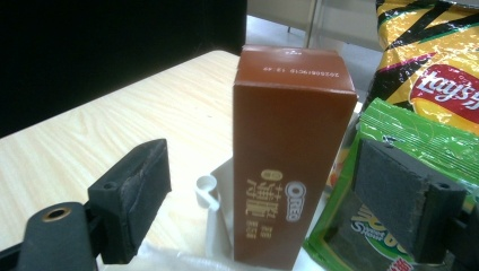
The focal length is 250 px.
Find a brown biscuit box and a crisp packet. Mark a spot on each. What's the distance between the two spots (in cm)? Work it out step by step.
Brown biscuit box: at (295, 97), depth ~ 10.5 cm
Crisp packet: at (425, 81), depth ~ 16.9 cm
Gap in the image plane ~ 10.7 cm
Depth gap = 16.9 - 10.5 = 6.4 cm
Distance = sqrt(gap in the image plane**2 + depth gap**2) = sqrt(10.7**2 + 6.4**2) = 12.5 cm
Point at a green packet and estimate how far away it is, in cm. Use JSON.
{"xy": [349, 243], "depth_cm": 20.2}
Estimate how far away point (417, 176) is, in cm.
6.8
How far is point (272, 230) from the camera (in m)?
0.173
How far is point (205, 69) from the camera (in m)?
0.517
